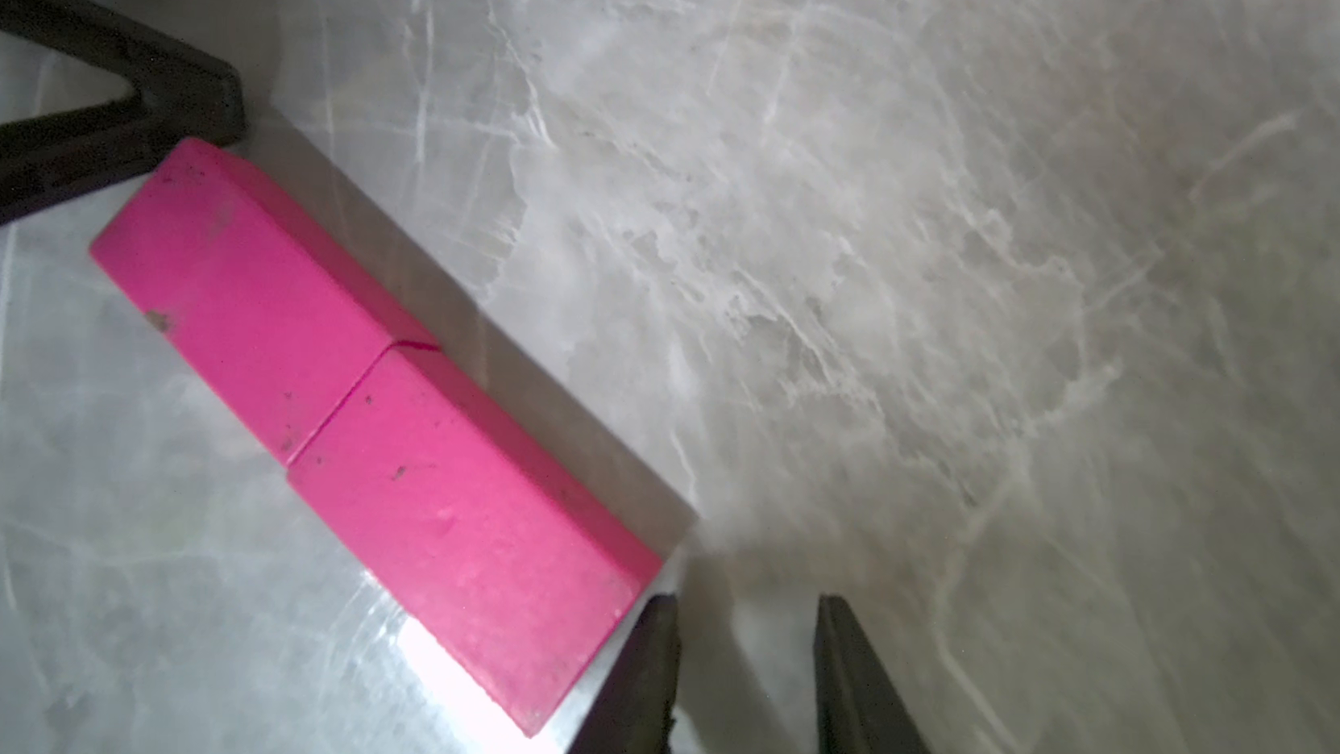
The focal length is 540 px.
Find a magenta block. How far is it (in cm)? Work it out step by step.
Pixel: (490, 543)
Edges: (341, 406), (596, 650)
Size in pixels = √((596 − 341)² + (650 − 406)²) = 353 px
True size ≈ 5.9 cm
Depth = focal length × true size / size in pixels = 540 × 5.9 / 353 = 9.0 cm
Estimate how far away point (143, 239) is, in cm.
10.3
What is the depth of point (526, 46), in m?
0.121
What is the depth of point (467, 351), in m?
0.111
